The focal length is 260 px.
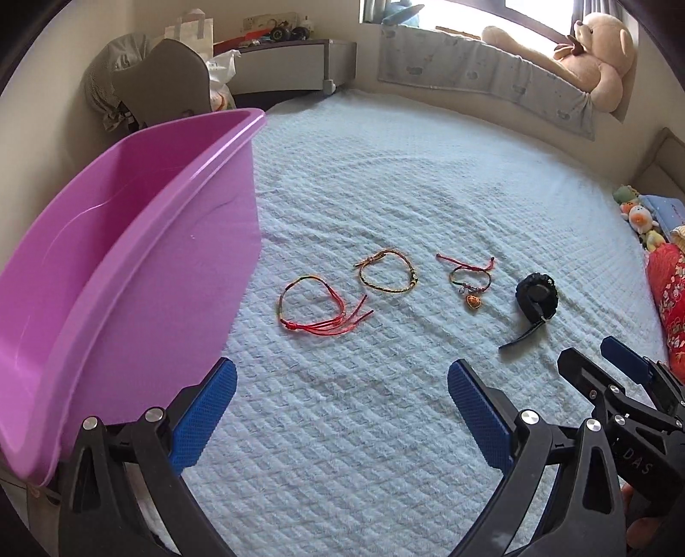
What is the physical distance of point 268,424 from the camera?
0.215 meters

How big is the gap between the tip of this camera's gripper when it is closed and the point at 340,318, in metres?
0.155

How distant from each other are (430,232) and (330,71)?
73.6 centimetres

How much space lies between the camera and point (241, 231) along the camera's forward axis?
256 millimetres

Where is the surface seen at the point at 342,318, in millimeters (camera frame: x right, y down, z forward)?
(0, 36, 290)

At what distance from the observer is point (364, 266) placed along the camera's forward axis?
336 millimetres

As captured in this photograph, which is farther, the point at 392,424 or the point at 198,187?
the point at 392,424

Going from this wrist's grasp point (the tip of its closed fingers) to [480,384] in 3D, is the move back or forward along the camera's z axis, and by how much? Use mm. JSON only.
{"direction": "back", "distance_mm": 44}

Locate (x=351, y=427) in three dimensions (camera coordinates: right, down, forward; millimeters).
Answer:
(8, 130, 219)

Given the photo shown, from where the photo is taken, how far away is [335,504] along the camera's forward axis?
17.2cm

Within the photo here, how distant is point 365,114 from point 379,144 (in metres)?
0.280

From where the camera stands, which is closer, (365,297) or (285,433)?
(285,433)

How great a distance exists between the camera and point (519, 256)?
0.362 metres

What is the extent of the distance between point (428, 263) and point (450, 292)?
5.1 centimetres

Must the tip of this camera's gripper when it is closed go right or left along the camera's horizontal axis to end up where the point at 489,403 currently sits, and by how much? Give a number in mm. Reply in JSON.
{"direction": "right", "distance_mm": 52}

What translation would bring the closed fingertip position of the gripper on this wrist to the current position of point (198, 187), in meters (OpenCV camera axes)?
(-0.090, -0.097, 0.007)

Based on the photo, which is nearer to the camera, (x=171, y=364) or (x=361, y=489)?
(x=171, y=364)

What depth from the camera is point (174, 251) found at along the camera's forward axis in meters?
0.143

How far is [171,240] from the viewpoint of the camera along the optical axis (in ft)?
0.450

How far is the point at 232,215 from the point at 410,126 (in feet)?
2.356

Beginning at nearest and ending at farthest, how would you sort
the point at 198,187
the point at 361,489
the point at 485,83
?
the point at 198,187 < the point at 361,489 < the point at 485,83

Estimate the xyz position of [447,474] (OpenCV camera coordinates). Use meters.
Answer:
(0.099, 0.177, 0.188)

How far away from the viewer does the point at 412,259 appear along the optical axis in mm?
346

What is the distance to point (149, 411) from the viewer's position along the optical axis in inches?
2.45

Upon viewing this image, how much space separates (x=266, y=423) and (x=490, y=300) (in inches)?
12.00

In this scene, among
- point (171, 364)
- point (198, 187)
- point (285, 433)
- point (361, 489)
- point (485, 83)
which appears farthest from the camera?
point (485, 83)

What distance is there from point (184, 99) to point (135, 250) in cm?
80.7
